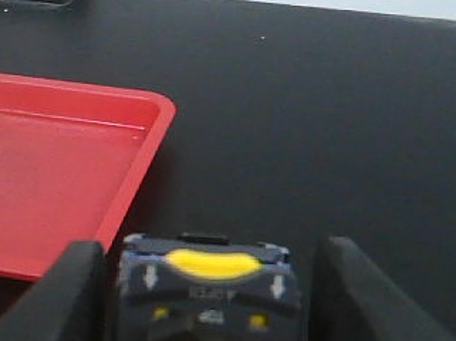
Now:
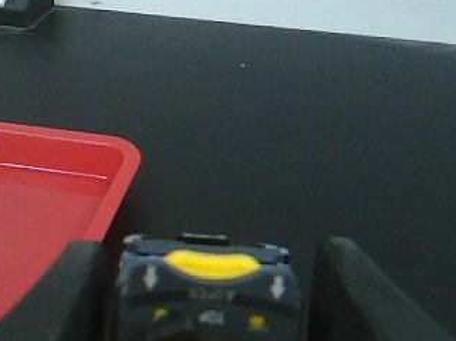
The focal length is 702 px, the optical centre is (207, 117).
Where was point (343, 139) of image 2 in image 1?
[355, 100]
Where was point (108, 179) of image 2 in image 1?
[145, 129]
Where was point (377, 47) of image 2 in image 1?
[387, 23]
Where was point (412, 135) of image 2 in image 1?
[418, 97]
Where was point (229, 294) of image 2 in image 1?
on the gripper
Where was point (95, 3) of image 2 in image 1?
out of view
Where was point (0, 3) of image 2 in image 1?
out of view
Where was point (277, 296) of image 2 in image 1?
on the gripper
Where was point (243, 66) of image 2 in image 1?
[263, 38]
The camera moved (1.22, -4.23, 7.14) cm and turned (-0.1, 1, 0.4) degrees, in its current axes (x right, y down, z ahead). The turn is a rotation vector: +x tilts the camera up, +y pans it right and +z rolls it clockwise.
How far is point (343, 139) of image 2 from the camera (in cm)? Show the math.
Same point in image 1: (355, 100)
Lens distortion: small
With the camera's turn undone = (355, 100) rotated by (0.1, -1, -0.4) degrees = (342, 98)
Disparity in y = 98 - 139 = -41 px
Pixels from centre = 98 - 117 = -19 px
Depth = (focal length * move down - pixels from centre * move ahead) / disparity = (702 * (-4.23) - (-19) * 7.14) / (-41) = (-2969.46 - (-135.66)) / (-41) = -2833.8 / (-41) = 69.1 cm
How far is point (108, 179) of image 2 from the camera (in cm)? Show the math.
Same point in image 1: (145, 129)
Lens distortion: small
With the camera's turn undone = (145, 129) rotated by (0.1, -1, -0.4) degrees = (133, 128)
Disparity in y = 128 - 179 = -51 px
Pixels from centre = 128 - 117 = 11 px
Depth = (focal length * move down - pixels from centre * move ahead) / disparity = (702 * (-4.23) - 11 * 7.14) / (-51) = (-2969.46 - 78.54) / (-51) = -3048 / (-51) = 59.8 cm
